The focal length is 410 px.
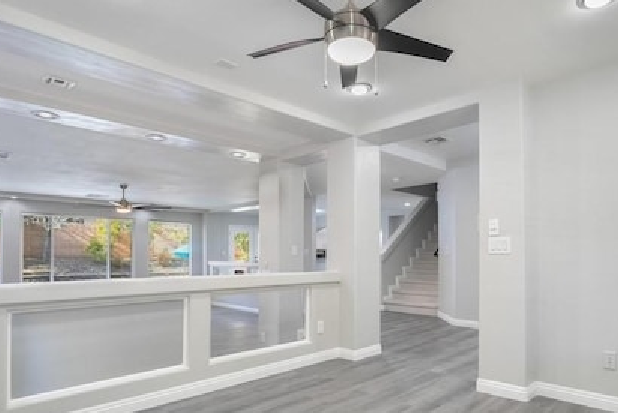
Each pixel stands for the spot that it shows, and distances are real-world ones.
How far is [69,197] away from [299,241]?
7098mm

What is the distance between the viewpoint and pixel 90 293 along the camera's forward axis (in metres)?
2.98

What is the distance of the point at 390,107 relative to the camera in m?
3.95

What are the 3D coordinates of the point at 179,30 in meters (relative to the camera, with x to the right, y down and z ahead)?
(-0.80, -1.09, 2.78)

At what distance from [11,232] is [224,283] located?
8.90m

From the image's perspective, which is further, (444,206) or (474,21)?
(444,206)

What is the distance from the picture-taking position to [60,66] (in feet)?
10.5

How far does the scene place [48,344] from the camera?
9.38 feet

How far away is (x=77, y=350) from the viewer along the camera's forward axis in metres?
2.97

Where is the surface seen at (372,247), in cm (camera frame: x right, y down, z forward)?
(75, 48, 460)

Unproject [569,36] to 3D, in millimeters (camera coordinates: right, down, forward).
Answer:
(1709, -1099, 2604)

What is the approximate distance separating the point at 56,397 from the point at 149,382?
0.59 m

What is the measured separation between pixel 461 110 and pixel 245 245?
11318 mm

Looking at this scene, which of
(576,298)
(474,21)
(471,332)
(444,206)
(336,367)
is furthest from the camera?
(444,206)

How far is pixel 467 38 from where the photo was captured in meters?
2.68

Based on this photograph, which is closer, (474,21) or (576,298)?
(474,21)

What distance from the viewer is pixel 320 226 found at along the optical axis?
52.3 feet

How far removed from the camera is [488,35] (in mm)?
2639

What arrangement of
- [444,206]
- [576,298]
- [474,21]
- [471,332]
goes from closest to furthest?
[474,21] < [576,298] < [471,332] < [444,206]

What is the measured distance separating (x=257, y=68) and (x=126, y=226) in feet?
33.4

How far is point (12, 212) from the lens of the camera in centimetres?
1025

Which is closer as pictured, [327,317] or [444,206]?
[327,317]

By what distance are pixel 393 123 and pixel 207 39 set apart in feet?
6.52
